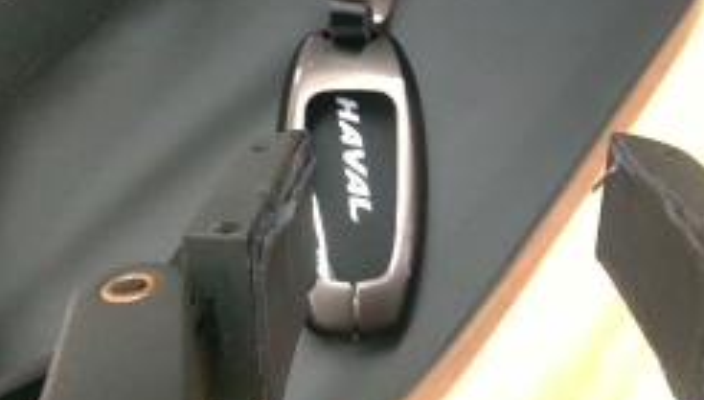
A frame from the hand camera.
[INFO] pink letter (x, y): Pink letter not visible.
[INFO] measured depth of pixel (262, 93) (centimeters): 19.8
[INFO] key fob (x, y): (357, 191)
